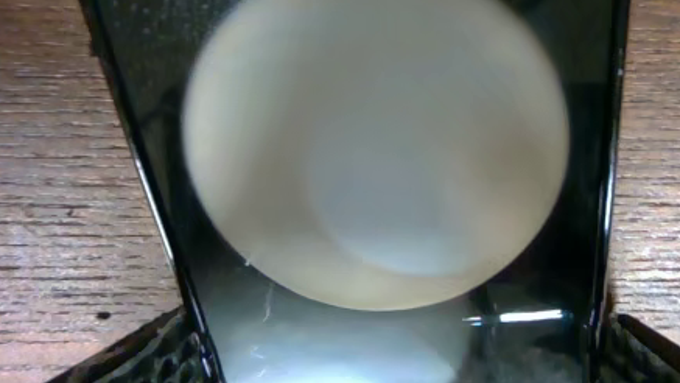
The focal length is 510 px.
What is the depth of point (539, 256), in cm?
9.0
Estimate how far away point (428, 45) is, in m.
0.07
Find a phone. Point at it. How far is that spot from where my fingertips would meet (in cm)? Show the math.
Where the fingertips would meet: at (408, 338), depth ≈ 9.5 cm
Phone: at (466, 368), depth ≈ 9.9 cm
Ahead = object depth - fingertip depth = 9.9 - 9.5 = 0.4 cm
Right of the fingertips ≈ 1.1 cm
Down from the fingertips ≈ 0.7 cm
Straight-line distance = √(ahead² + right² + down²) = √(0.4² + 1.1² + 0.7²) = 1.4 cm
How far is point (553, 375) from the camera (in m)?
0.10
